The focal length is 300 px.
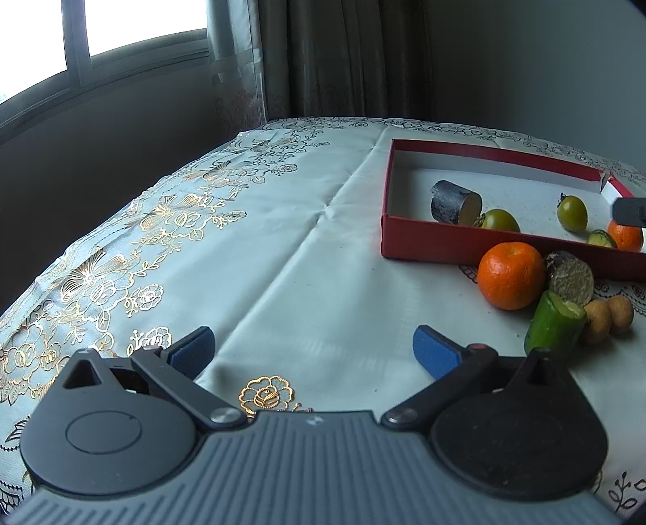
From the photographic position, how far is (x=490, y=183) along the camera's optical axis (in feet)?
0.964

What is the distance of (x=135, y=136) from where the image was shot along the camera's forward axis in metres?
0.635

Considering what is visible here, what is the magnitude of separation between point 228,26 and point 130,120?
1.144ft

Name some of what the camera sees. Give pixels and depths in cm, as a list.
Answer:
- red cardboard tray (427, 247): 19.5 cm

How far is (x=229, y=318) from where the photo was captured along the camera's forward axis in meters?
0.178

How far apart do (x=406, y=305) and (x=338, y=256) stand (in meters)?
0.065

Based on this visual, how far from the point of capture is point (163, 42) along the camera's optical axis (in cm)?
57.0

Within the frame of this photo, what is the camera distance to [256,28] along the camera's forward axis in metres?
0.552

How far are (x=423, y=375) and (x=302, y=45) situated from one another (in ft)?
2.506

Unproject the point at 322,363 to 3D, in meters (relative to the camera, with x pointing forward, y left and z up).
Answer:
(0.148, -0.004, -0.055)

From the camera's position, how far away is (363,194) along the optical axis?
0.969 ft

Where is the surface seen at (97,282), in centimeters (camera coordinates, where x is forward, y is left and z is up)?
(21.7, 19.5, -2.3)

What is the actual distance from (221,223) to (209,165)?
0.208 metres

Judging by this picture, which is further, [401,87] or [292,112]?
[401,87]

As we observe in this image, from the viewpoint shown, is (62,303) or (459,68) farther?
(459,68)

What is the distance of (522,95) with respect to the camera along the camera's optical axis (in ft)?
2.751

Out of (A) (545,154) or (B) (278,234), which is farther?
(A) (545,154)

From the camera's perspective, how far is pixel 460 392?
0.068m
